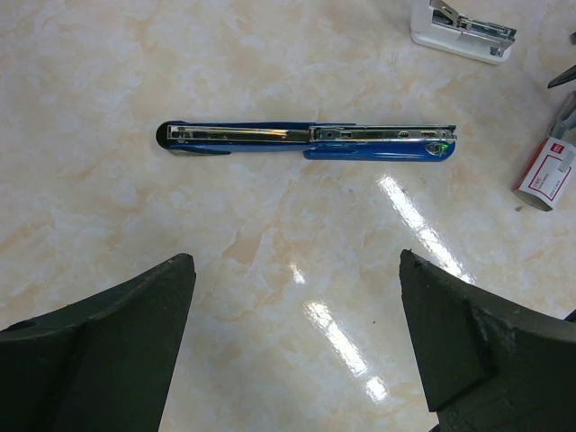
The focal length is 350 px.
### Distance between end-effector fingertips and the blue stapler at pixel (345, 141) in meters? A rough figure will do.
0.20 m.

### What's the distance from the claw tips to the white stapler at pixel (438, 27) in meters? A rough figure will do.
0.32 m.

